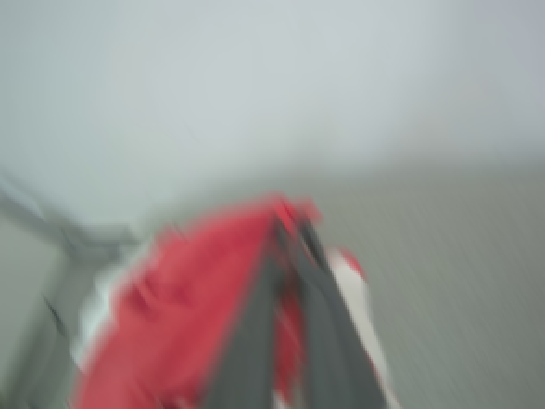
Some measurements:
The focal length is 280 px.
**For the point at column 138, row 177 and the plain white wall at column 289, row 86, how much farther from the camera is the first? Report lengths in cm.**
20.9 centimeters

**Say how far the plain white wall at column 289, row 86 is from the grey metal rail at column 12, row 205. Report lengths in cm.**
66.4 centimeters

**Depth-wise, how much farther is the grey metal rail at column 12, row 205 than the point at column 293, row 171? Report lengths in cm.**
9.3 centimeters

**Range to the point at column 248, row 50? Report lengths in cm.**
35.1 centimeters

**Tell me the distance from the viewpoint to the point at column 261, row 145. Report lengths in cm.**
48.4 centimeters

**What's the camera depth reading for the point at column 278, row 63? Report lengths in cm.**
35.8 centimeters

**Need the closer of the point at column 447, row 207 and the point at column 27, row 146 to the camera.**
the point at column 447, row 207

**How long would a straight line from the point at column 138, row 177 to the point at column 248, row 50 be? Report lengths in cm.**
37.4 centimeters

